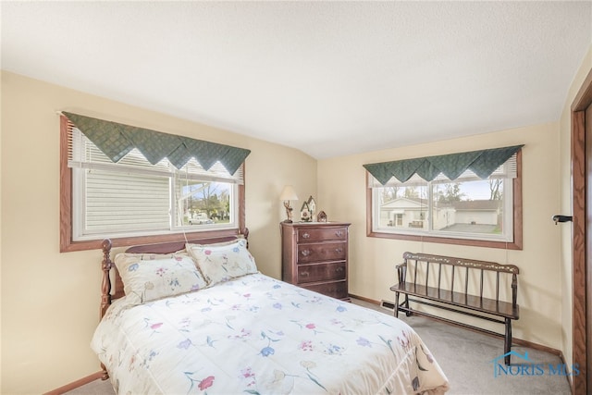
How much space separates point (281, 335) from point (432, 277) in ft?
7.69

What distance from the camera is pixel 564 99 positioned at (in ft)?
6.42

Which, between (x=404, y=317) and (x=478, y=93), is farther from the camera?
(x=404, y=317)

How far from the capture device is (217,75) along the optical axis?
5.70ft

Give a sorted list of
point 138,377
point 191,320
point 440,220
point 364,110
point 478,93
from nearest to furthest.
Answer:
point 138,377 → point 191,320 → point 478,93 → point 364,110 → point 440,220

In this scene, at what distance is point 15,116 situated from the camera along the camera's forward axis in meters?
1.72

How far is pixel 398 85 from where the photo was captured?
6.02 ft

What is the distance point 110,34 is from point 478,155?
3.27 meters

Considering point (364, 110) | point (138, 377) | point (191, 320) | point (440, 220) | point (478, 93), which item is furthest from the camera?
point (440, 220)

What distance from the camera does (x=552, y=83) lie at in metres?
1.76

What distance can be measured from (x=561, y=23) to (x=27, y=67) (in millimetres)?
3149

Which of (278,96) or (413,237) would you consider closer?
(278,96)

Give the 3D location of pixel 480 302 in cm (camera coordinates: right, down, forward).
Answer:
(188, 106, 250)

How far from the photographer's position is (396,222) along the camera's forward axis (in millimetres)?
3414

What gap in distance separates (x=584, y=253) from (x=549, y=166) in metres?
1.10

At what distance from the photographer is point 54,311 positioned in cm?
184

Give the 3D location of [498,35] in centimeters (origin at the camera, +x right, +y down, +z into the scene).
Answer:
(106, -85, 129)

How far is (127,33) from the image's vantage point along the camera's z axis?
1312 mm

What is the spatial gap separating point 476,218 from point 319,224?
1.81 meters

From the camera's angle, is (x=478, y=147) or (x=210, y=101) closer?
(x=210, y=101)

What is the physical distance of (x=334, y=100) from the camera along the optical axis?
2127mm

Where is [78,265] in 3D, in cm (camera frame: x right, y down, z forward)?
(-173, 54, 195)

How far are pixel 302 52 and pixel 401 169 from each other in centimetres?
226
